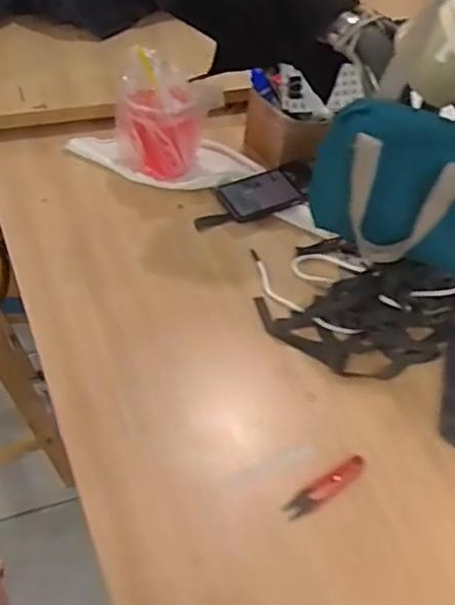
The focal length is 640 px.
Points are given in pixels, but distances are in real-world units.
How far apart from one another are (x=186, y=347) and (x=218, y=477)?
0.17 m

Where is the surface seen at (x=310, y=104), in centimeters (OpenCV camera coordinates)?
(12.2, -29.3, 92.3)

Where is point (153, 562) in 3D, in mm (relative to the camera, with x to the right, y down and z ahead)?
(-70, 250, 645)

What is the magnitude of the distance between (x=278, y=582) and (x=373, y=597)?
3.57 inches

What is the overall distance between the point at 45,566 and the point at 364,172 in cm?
108.5

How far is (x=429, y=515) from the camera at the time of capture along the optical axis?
658 millimetres

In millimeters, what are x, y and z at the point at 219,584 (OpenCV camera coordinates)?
(-6, 270, 640)

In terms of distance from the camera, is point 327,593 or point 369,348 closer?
point 327,593

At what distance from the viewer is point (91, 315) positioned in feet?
2.68

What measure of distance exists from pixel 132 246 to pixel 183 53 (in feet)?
1.33

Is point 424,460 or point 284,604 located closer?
point 284,604

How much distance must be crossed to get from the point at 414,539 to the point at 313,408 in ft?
0.56

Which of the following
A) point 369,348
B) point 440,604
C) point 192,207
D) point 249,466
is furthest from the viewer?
point 192,207

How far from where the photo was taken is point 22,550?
1354mm

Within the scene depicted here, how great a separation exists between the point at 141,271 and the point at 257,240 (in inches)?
6.47

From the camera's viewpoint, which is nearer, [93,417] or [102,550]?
[102,550]

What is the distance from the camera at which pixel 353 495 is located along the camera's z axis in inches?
26.48

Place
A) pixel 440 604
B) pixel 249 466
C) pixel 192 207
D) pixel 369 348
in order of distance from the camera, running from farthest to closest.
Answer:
pixel 192 207 > pixel 369 348 > pixel 249 466 > pixel 440 604

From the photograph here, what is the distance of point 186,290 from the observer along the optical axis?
0.84 meters

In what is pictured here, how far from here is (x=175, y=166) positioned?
3.060ft

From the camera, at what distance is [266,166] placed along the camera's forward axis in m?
1.00

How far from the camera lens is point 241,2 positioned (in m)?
0.73

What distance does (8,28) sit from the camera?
42.50 inches
